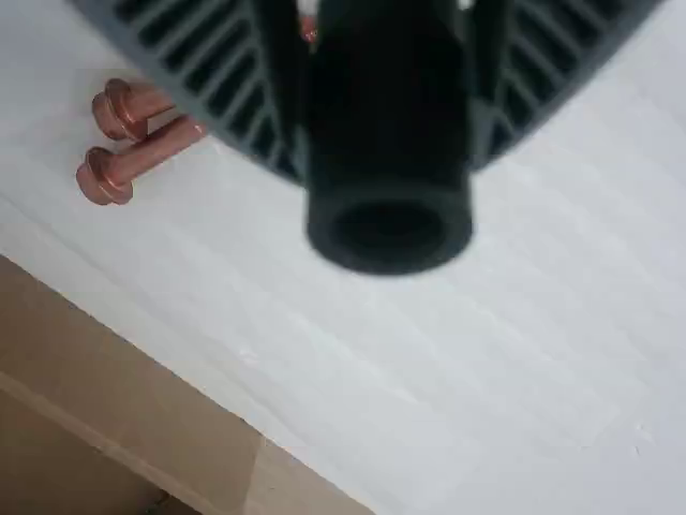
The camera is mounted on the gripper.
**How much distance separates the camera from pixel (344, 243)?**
approx. 3.4 inches

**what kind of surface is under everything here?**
it's a plain white surface with a brown edge showing at the lower left.

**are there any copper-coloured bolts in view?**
yes, there are copper-coloured bolts near the upper left.

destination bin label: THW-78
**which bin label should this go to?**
THW-78

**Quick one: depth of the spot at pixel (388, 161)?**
approx. 3.0 inches

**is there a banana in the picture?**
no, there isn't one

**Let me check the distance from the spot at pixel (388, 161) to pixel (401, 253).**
approx. 0.7 inches

